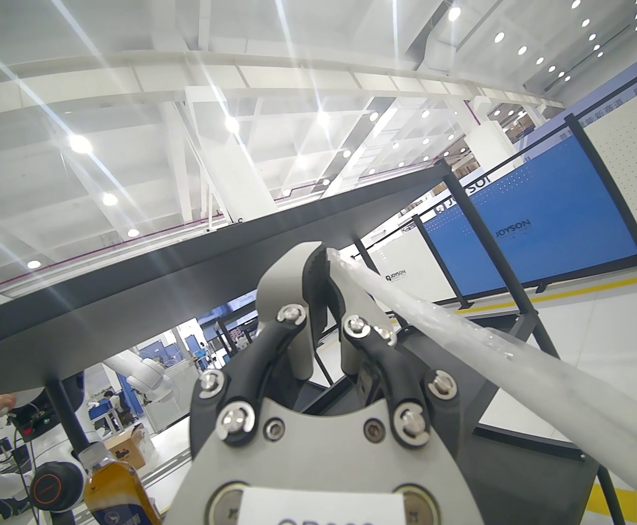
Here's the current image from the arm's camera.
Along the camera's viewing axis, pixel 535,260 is 1.92 m out.
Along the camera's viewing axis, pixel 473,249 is 2.29 m out.
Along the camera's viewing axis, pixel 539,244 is 1.86 m out.
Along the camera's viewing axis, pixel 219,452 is 0.06 m out.
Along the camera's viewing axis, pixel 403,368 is 0.07 m out.
